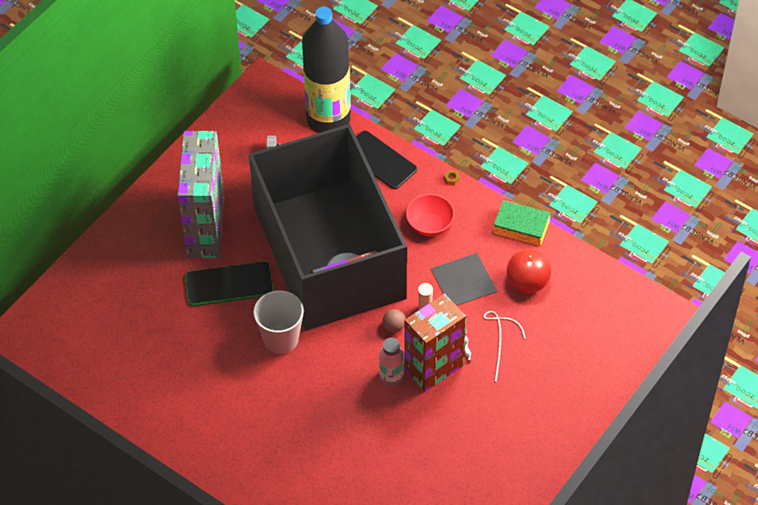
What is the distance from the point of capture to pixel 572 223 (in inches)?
184.19

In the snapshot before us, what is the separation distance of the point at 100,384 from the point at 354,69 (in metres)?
1.612

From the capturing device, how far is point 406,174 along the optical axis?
12.559ft

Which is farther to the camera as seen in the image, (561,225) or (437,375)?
(561,225)

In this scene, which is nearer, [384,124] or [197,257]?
[197,257]

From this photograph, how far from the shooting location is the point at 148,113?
387.2cm

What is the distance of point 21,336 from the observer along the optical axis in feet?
11.918

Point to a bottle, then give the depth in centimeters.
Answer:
(391, 362), 350.3 centimeters

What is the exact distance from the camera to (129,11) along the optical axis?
3.621m

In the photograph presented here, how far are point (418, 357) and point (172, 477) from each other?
0.560m

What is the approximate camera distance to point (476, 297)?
3671 mm

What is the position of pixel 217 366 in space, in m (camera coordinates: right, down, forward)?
(-0.294, 0.207, 3.593)

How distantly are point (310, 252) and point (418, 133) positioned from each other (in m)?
1.164

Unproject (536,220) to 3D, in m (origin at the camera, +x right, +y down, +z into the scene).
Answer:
(0.298, -0.060, 3.735)

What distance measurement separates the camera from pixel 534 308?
3.660 meters

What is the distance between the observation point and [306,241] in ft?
12.289

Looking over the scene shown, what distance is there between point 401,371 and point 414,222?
0.352 meters

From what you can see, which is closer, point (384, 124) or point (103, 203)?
point (103, 203)
